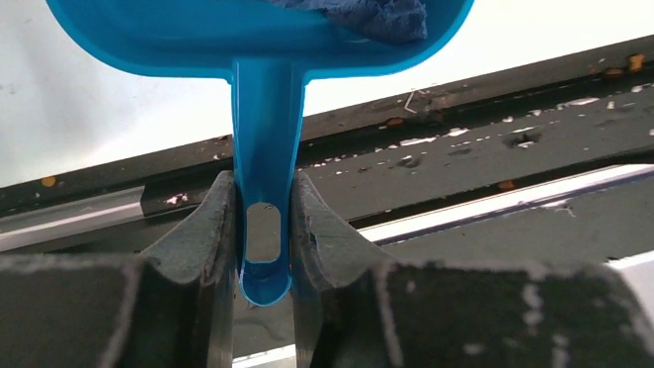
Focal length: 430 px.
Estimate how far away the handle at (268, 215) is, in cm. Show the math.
Physical size ≈ 7.2 cm
Opposite edges: (268, 59), (268, 304)
Size in pixels = 304 - 59 = 245 px
Distance from the camera = focal length * physical size / size in pixels = 430 * 7.2 / 245 = 12.6 cm
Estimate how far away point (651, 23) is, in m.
0.233
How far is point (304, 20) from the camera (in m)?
0.126
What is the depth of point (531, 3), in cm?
22.0
